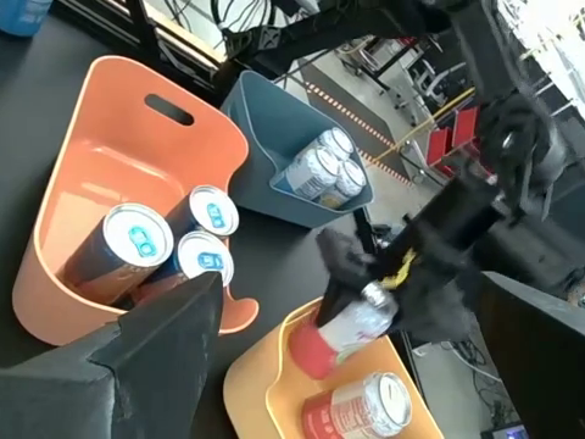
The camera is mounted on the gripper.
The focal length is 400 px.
Which of the point at (272,53) or the point at (562,76) is the shorter distance from the camera?

Should be the point at (272,53).

The point at (460,253) and the point at (132,103): which of them is farther from the lens?

The point at (132,103) lies farther out.

How far is the point at (491,246) from where the picture was taken?

About 0.323 metres.

